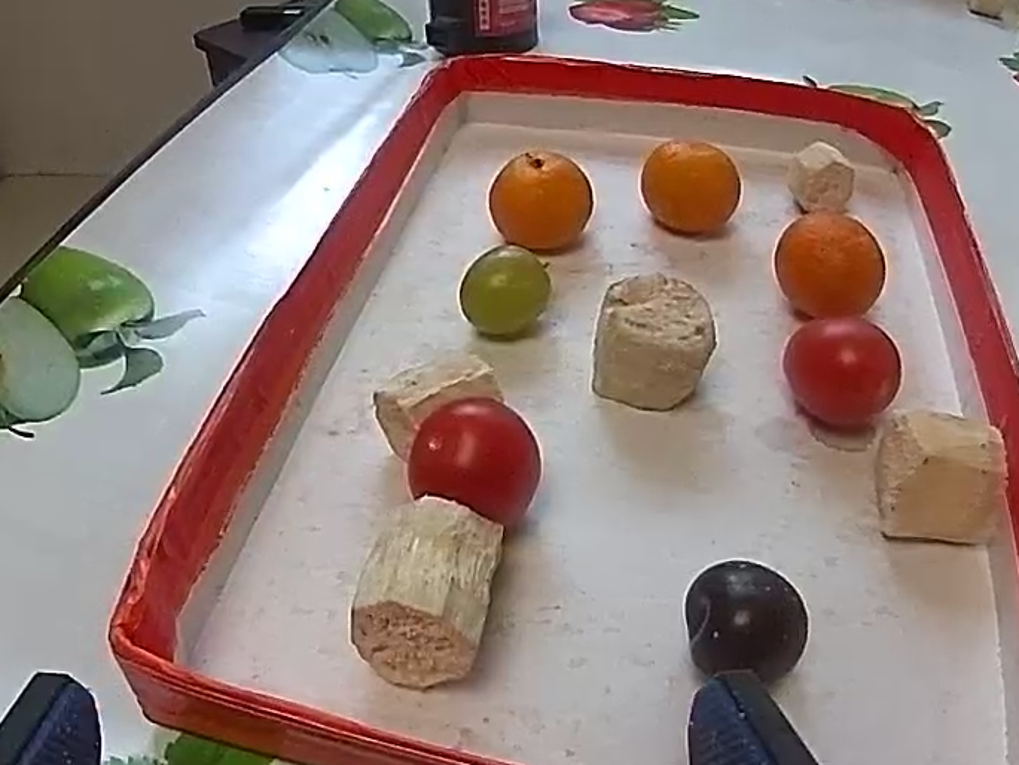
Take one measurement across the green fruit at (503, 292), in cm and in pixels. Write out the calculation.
Actual size ≈ 2.8 cm
Edges: (483, 333), (525, 251)
Apparent size = sqrt((525 - 483)^2 + (333 - 251)^2) = 92 px
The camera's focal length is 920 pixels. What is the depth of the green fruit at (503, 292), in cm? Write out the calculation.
Depth = focal length * actual size / apparent size = 920 * 2.8 / 92 = 28.0 cm
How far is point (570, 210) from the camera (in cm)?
29.5
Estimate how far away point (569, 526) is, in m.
0.23
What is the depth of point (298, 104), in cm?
39.6
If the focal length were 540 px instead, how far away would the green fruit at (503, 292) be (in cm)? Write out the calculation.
Depth = focal length * actual size / apparent size = 540 * 2.8 / 92 = 16.4 cm
